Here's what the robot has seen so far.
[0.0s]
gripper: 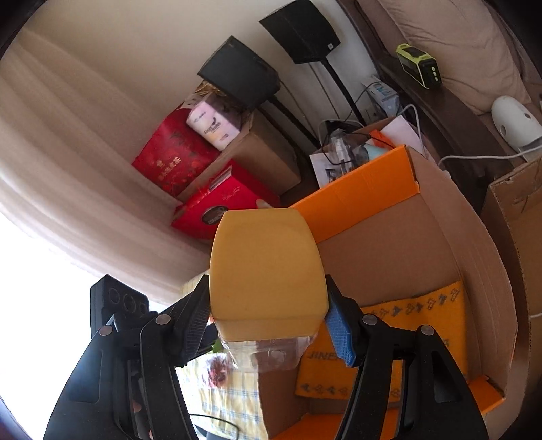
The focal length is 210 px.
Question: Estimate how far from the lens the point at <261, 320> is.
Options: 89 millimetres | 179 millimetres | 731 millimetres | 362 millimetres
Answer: 89 millimetres

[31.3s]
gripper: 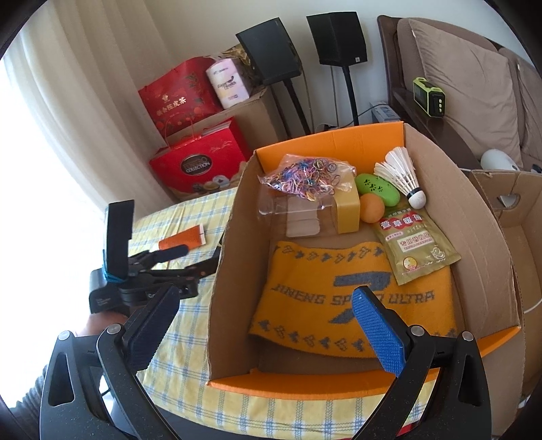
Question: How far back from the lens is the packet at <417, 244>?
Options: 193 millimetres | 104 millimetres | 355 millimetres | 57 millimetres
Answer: 193 millimetres

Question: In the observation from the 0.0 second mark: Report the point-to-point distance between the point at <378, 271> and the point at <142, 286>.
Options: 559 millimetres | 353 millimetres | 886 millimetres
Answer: 559 millimetres

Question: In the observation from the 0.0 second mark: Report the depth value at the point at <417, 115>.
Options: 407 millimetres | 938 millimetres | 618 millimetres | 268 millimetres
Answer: 407 millimetres

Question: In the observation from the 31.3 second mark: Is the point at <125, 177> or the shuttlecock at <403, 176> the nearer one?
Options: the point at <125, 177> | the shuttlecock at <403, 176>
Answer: the shuttlecock at <403, 176>

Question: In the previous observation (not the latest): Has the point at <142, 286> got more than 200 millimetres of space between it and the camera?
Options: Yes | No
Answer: Yes

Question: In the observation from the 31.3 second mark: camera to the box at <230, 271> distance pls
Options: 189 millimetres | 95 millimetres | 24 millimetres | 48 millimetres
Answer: 189 millimetres

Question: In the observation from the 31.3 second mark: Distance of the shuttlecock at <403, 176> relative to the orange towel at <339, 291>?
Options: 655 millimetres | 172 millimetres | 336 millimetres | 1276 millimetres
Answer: 172 millimetres

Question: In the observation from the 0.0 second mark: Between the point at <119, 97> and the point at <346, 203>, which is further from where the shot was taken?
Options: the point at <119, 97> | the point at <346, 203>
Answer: the point at <119, 97>

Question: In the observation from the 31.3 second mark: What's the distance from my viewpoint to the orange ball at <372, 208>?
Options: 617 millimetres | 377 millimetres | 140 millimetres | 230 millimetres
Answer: 230 millimetres

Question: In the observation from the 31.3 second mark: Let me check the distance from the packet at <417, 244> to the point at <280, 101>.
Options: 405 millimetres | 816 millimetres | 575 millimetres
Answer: 816 millimetres

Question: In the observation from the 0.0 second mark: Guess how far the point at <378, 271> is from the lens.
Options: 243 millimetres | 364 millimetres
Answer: 243 millimetres

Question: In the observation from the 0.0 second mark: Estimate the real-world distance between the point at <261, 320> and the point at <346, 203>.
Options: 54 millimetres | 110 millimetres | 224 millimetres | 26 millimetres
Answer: 224 millimetres

